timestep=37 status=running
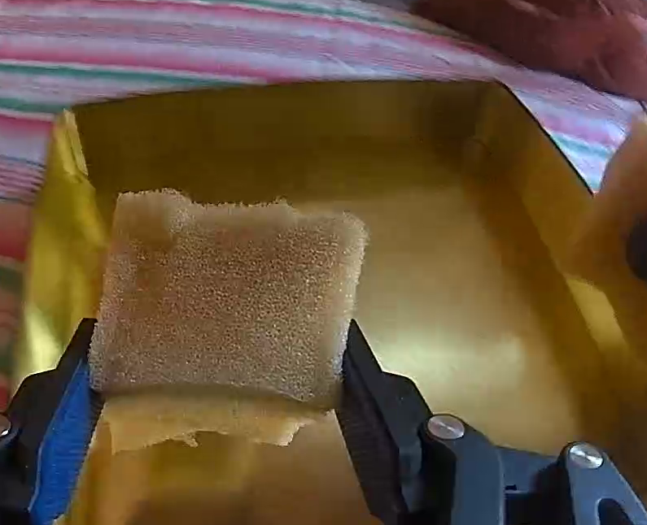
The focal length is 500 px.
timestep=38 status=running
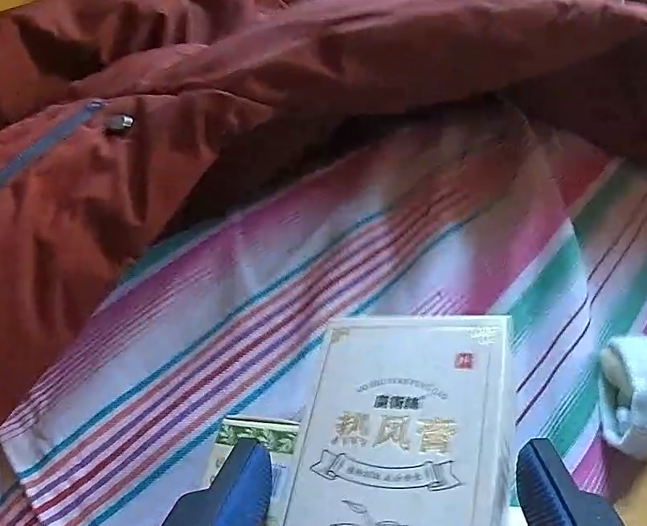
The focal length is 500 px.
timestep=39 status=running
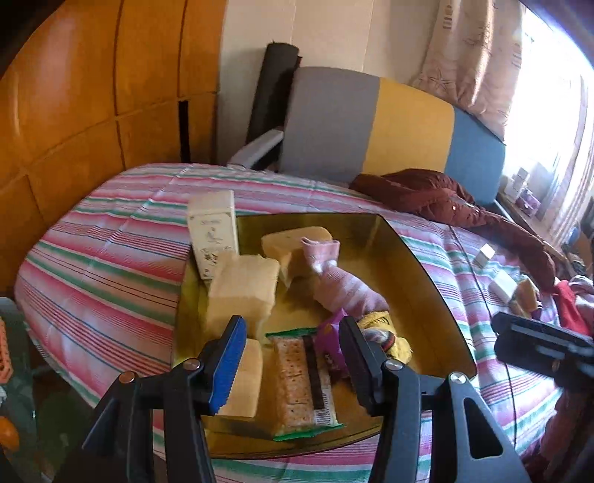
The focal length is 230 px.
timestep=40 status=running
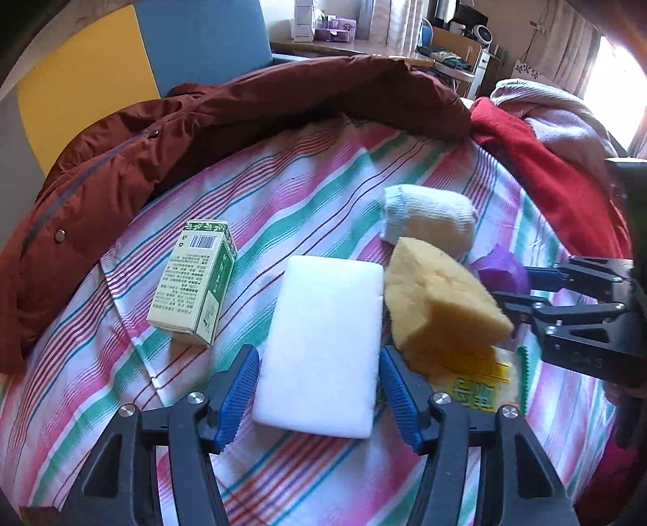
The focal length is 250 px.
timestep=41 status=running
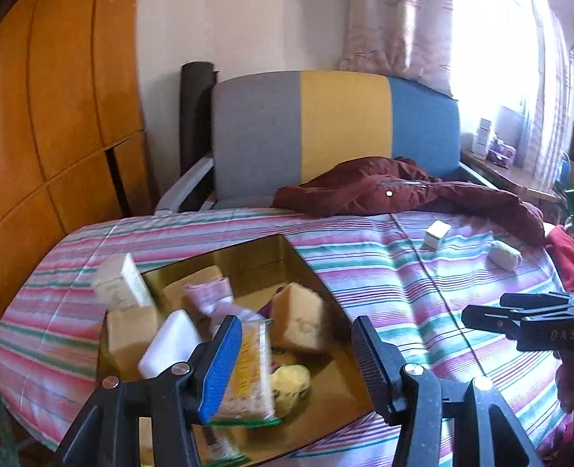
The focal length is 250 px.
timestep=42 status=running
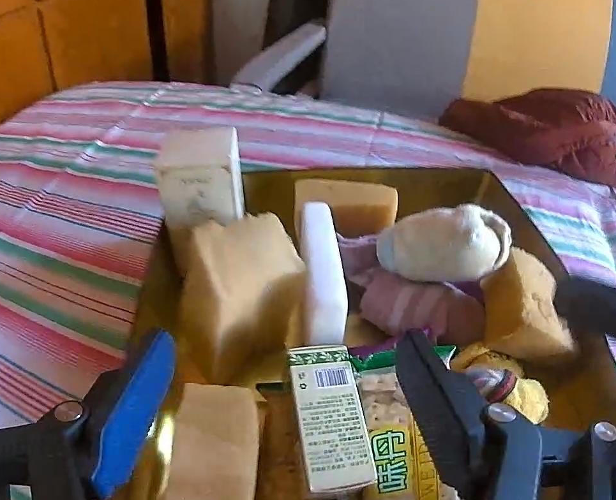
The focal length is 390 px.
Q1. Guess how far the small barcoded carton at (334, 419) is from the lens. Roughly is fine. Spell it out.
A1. Sixteen centimetres

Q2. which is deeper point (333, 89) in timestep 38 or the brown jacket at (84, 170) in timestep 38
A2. Point (333, 89) in timestep 38

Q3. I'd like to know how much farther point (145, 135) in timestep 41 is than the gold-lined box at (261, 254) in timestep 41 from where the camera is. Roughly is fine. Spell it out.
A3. Eighty-one centimetres

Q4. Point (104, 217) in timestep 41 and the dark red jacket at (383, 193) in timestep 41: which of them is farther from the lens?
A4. Point (104, 217) in timestep 41

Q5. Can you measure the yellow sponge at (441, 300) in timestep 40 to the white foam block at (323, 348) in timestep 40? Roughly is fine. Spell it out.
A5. Six centimetres

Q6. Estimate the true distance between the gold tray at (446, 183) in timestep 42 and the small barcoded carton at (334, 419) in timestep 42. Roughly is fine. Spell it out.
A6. Twenty-four centimetres

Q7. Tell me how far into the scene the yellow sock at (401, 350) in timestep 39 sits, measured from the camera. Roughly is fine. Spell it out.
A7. Eighteen centimetres

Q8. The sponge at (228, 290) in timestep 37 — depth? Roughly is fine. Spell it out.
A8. Ten centimetres

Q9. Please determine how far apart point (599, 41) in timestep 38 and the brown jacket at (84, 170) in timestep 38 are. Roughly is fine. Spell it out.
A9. Twenty-five centimetres

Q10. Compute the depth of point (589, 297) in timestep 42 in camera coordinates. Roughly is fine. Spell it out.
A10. Eleven centimetres

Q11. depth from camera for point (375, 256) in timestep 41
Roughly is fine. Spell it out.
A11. Forty centimetres

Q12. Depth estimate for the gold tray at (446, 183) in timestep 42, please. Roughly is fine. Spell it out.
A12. Thirty-three centimetres

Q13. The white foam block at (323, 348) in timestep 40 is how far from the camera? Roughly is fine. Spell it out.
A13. Twelve centimetres

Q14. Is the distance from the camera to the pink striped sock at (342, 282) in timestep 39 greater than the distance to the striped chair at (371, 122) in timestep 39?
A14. No

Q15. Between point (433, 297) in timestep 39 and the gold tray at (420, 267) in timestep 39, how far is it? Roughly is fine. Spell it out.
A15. Four centimetres

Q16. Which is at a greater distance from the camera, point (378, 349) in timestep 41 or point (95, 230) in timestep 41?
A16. Point (95, 230) in timestep 41

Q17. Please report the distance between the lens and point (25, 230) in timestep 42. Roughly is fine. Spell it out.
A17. Thirty-one centimetres

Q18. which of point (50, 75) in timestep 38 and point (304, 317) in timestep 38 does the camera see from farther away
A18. Point (50, 75) in timestep 38

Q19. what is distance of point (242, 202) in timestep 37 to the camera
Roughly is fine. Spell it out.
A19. Twenty-seven centimetres

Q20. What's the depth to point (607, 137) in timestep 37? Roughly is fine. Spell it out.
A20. Thirty-eight centimetres

